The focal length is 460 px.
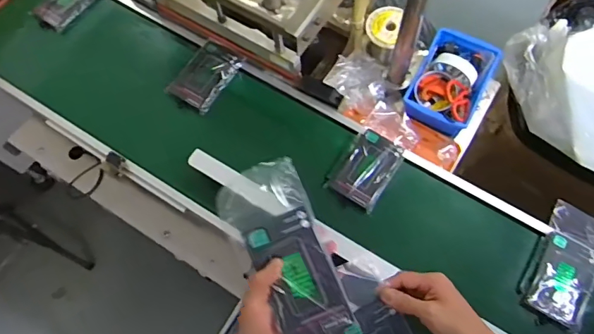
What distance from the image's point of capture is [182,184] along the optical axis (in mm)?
1199

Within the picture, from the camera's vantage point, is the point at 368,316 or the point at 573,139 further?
the point at 573,139

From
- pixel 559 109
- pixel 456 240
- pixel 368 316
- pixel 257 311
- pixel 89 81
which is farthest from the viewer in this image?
pixel 89 81

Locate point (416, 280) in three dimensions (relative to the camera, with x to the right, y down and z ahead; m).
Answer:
(0.137, 0.130, 0.528)

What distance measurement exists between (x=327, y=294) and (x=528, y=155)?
0.770 m

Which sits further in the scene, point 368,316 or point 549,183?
point 549,183

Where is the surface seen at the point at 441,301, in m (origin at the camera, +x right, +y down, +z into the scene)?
(0.158, 0.146, 0.503)

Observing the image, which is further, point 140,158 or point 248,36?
point 140,158

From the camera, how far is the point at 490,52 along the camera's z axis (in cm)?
89.1

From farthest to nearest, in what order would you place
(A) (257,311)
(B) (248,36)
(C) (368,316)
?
(B) (248,36) → (C) (368,316) → (A) (257,311)

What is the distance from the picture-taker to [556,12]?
118.6 cm

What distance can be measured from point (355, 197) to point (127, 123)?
25.89 inches

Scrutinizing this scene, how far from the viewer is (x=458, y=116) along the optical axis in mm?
864

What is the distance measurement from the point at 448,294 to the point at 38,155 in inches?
31.92

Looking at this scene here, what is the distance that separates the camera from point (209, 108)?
86.2 centimetres

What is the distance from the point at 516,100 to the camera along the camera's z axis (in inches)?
42.93

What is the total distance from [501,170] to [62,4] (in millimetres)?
1072

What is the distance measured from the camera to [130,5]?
0.975 metres

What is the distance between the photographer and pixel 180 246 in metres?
0.878

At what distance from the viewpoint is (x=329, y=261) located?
1.630ft

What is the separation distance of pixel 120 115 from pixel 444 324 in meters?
0.928

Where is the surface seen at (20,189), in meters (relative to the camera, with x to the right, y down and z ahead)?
(-0.905, 0.072, 1.548)

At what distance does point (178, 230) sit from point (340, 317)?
47.5 cm
